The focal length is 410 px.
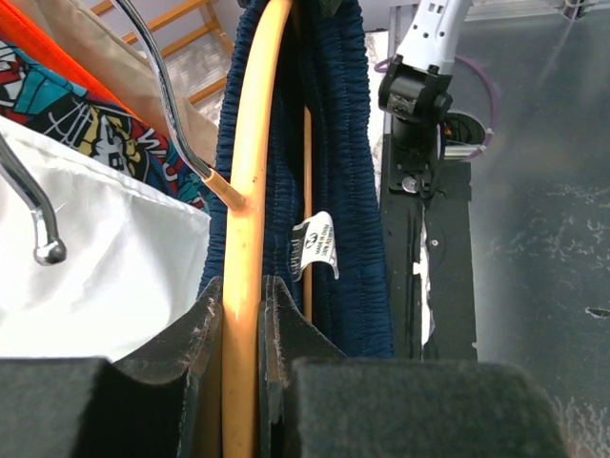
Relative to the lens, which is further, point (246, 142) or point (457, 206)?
point (457, 206)

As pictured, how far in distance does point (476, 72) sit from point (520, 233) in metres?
0.30

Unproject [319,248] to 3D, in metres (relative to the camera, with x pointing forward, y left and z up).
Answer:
(0.193, -0.006, -0.009)

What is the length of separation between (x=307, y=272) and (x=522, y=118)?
23.23 inches

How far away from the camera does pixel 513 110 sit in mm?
661

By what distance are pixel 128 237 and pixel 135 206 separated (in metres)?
0.03

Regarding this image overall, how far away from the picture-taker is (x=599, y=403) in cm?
46.9

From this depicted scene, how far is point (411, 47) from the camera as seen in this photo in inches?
20.53

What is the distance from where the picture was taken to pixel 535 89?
0.67 metres

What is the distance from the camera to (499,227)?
1.891 feet

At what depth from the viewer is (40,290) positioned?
418 mm

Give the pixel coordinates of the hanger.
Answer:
[254, 143]

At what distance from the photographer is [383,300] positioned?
0.725 ft

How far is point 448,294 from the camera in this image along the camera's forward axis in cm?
54.3

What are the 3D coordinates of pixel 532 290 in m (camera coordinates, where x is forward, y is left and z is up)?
(0.533, -0.279, -0.076)

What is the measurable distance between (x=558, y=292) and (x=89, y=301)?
21.98 inches

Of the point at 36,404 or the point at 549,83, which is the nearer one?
the point at 36,404
